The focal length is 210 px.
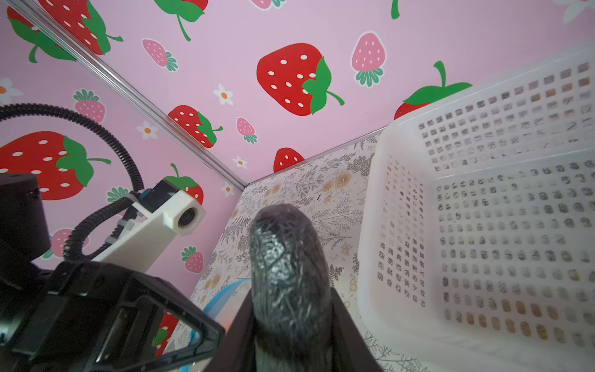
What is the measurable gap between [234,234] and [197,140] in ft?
1.234

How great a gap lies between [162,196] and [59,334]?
0.104m

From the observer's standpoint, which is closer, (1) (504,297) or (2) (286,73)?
(1) (504,297)

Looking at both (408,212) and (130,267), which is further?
(408,212)

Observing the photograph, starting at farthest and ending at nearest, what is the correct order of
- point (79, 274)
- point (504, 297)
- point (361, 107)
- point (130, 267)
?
point (361, 107)
point (504, 297)
point (130, 267)
point (79, 274)

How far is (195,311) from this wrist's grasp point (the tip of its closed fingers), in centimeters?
10.3

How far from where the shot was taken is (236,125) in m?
0.686

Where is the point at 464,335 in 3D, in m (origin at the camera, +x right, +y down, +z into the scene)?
(0.171, 0.145, 0.209)

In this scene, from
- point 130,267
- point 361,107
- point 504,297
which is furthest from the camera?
point 361,107

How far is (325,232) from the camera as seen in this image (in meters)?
0.420

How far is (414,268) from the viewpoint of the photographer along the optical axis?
0.245 m

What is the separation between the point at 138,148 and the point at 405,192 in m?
0.791

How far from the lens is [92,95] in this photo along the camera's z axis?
63.6cm

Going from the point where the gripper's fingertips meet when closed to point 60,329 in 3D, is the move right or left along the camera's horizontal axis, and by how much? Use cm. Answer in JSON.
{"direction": "left", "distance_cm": 14.0}

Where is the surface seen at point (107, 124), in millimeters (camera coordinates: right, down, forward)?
(-579, -163, 645)

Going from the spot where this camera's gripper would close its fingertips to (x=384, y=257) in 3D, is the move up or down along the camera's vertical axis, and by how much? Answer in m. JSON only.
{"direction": "down", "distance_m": 0.026}

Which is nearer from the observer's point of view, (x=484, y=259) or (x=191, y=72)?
(x=484, y=259)

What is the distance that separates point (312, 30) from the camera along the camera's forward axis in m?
0.422

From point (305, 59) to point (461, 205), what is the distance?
394 millimetres

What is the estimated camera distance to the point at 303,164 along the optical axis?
2.125 ft

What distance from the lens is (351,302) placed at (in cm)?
30.7

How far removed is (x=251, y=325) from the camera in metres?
0.070

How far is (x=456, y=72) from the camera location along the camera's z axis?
392mm

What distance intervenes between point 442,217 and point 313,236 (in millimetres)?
296

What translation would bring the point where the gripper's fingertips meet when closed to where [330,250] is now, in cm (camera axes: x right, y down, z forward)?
(6.8, 7.0, 29.3)

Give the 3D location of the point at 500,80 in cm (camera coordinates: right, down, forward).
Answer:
(22.8, -10.4, 23.0)

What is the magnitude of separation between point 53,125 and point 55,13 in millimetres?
294
